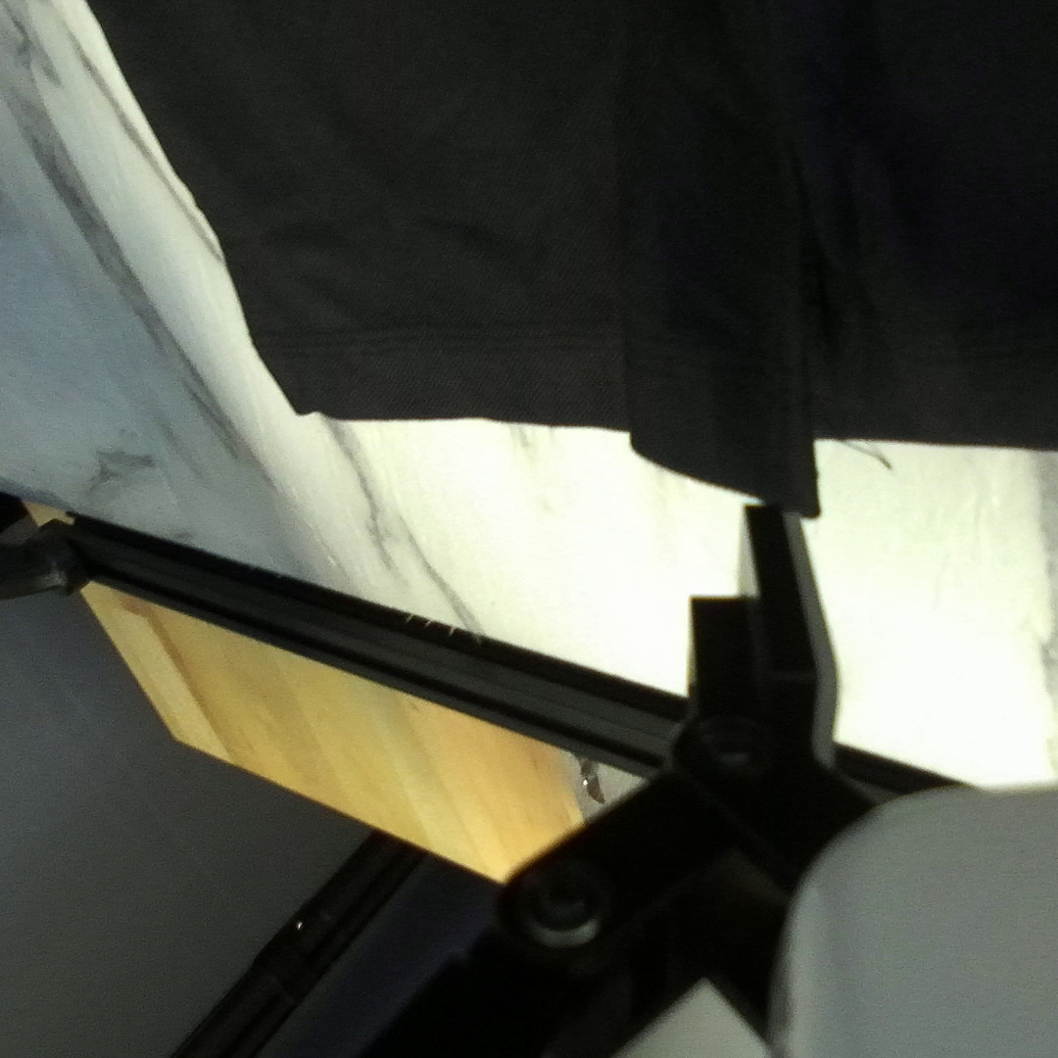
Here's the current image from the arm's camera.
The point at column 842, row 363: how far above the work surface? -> It's 0mm up.
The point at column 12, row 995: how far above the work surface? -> Its height is 125mm.
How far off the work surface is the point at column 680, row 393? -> Its height is 18mm.
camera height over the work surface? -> The camera is at 153mm.
